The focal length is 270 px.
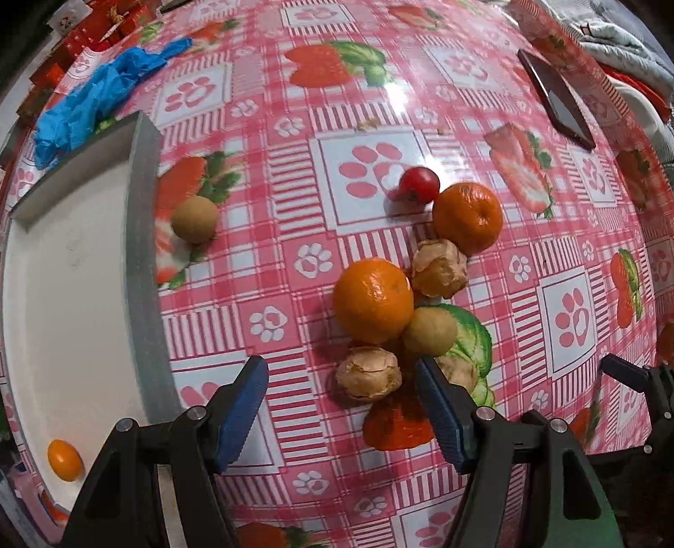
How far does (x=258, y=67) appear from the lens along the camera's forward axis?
171 millimetres

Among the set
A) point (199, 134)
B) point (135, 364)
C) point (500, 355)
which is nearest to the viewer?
point (135, 364)

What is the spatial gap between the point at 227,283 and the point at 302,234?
50 millimetres

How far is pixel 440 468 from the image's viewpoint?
12.1cm

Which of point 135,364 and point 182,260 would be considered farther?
point 182,260

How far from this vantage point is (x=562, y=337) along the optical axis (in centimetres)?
13.8

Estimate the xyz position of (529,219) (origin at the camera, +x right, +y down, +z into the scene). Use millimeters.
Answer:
(138, -41, 153)

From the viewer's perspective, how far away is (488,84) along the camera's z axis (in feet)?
0.593

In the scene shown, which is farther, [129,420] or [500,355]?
[500,355]

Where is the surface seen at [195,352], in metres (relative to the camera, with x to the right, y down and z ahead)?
(-0.079, 0.042, 0.130)

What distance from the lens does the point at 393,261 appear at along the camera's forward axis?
144mm

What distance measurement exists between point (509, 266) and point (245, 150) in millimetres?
185

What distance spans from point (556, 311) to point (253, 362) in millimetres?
195

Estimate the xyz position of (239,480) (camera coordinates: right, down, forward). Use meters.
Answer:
(-0.059, 0.121, 0.115)

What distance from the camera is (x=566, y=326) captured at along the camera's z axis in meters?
0.139

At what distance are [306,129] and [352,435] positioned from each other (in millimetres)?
186

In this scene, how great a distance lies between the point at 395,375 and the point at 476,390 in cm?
6.0

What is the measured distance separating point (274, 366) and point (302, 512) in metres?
0.097

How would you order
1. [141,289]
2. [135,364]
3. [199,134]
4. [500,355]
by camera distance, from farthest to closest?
[199,134] → [500,355] → [141,289] → [135,364]

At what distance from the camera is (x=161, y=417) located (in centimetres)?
9.8

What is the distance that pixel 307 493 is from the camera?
11.6cm

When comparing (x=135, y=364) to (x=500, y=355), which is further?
(x=500, y=355)

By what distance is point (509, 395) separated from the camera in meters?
0.131
